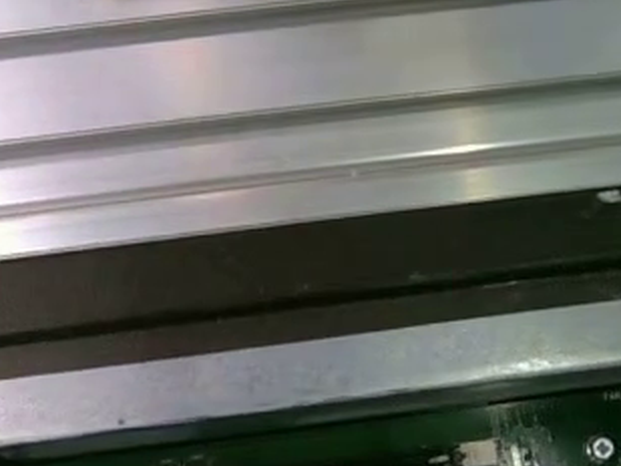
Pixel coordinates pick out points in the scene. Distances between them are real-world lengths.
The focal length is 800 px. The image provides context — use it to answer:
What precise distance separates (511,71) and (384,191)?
0.063 meters

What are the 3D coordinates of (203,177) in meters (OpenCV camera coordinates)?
(-0.036, -0.018, 0.267)

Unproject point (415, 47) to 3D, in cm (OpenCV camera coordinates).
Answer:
(3.5, -6.3, 28.9)

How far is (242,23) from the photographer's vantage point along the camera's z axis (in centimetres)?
28.6

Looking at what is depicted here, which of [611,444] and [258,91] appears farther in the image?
[258,91]

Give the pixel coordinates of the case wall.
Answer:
(205, 380)

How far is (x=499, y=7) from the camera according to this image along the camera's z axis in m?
0.297

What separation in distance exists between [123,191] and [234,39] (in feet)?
0.218

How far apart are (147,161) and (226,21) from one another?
0.058m

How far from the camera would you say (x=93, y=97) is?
0.272 m

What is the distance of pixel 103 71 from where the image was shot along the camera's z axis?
0.904 feet

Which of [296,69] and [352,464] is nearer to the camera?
[352,464]

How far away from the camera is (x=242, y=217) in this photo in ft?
0.865

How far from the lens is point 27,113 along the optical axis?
10.55 inches

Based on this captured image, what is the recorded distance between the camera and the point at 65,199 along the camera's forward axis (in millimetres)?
260

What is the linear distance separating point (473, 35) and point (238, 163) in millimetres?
95

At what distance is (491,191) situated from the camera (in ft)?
0.895
